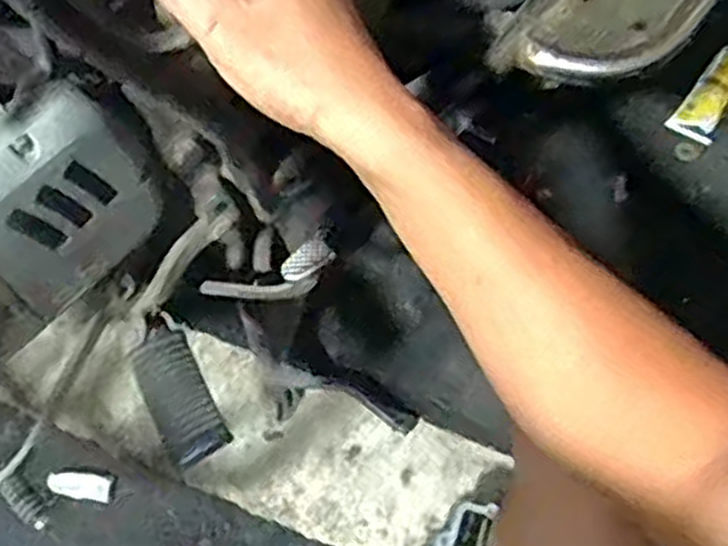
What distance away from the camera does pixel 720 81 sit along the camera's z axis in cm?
109.5

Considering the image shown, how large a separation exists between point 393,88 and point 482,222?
70 mm

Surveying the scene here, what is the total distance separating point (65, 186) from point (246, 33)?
200 millimetres

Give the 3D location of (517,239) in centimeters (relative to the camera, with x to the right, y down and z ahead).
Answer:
(6.8, -1.5, 37.3)

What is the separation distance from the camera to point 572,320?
0.38m

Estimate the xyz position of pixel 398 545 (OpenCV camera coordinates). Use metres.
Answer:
(0.034, 0.266, 0.826)

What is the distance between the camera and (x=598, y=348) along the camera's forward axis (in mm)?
375

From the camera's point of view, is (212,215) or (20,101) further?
(212,215)

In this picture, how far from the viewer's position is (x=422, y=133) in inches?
14.18

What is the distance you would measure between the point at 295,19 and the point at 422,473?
0.60 metres

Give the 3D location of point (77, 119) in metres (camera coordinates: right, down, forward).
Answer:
(-0.161, -0.086, 0.476)

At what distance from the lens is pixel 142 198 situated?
55.2cm

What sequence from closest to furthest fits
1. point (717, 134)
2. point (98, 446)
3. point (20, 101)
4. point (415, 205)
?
point (415, 205) → point (20, 101) → point (98, 446) → point (717, 134)

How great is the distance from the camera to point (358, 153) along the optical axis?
1.187 feet

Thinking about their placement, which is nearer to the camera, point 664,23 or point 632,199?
point 664,23

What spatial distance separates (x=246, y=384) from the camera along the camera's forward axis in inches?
34.43

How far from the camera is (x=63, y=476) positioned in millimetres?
834

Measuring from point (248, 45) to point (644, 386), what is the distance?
225 mm

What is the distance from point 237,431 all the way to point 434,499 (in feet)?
0.70

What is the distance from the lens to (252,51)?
0.34 meters

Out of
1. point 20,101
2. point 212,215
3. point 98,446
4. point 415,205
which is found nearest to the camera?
point 415,205

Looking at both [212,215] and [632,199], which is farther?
[632,199]

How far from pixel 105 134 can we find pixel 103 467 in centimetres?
44.5
